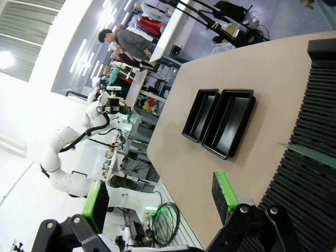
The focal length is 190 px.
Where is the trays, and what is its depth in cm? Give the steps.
Position in the image: (229, 123)
Edge pixels: (216, 154), (241, 89)
Size in the image = √((241 - 216)² + (154 - 89)²) = 70 px
Physical size ≈ 19.0 cm
Distance = focal length × physical size / size in the image = 190 × 19.0 / 70 = 51.6 cm
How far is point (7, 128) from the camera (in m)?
3.221
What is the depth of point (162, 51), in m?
1.932
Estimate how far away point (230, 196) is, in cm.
10.8
